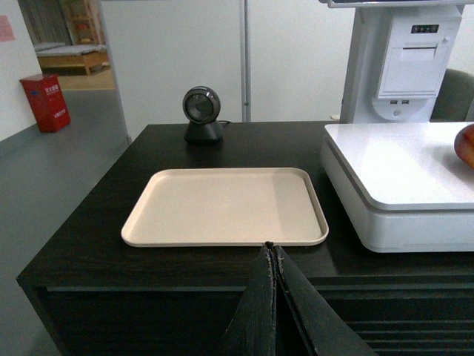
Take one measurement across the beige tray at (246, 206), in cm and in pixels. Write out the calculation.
Physical size ≈ 30.1 cm
Opposite edges: (134, 208), (320, 206)
Size in the image = √((320 - 134)² + (208 - 206)²) = 186 px
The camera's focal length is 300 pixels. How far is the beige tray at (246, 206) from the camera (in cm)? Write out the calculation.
Distance from the camera = focal length × physical size / size in the image = 300 × 30.1 / 186 = 48.5 cm
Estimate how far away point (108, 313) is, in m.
0.403
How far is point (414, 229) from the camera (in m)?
0.359
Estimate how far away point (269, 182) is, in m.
0.564
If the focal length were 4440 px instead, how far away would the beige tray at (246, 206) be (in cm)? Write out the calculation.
Distance from the camera = focal length × physical size / size in the image = 4440 × 30.1 / 186 = 718.5 cm
